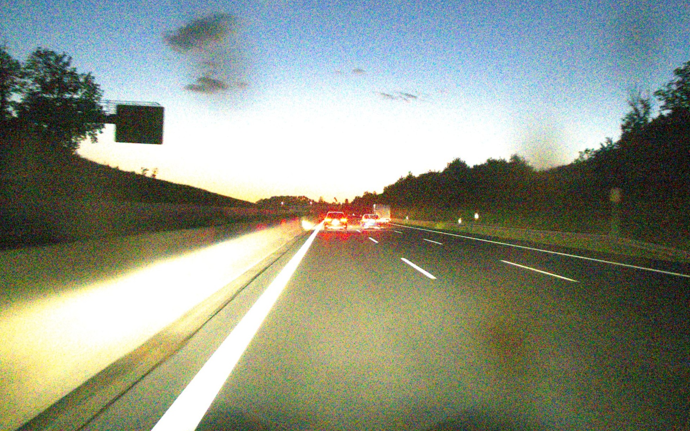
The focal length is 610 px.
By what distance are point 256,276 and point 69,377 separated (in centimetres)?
996

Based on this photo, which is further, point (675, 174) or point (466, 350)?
point (675, 174)

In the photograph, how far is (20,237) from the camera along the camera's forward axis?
6.85 meters

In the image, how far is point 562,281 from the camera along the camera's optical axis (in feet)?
48.1

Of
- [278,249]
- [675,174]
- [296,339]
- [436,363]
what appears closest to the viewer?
[436,363]

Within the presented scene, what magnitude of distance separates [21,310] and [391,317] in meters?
5.46

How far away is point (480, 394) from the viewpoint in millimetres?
5309

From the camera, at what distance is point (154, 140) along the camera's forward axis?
1893 inches

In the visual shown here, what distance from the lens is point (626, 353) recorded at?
22.8ft

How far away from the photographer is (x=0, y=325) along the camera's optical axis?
4.38m

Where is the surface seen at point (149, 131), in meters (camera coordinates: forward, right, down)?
(48.02, -15.45, -6.31)

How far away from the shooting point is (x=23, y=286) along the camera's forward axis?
4767mm

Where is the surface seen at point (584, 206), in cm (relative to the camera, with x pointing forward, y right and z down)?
(4551, 1801, -64)

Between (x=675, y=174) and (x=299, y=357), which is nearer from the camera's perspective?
(x=299, y=357)

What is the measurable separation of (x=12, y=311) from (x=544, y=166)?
79527 mm

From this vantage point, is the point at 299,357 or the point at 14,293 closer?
the point at 14,293

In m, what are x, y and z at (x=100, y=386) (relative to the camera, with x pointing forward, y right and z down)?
(5.42, -2.18, 1.45)

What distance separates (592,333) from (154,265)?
19.5 feet

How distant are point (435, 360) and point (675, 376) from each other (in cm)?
235

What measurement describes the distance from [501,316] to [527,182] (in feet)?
221

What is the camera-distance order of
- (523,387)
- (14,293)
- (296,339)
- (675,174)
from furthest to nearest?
(675,174), (296,339), (523,387), (14,293)

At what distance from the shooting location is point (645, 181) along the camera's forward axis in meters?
42.9

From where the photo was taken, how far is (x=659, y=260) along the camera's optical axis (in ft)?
73.2
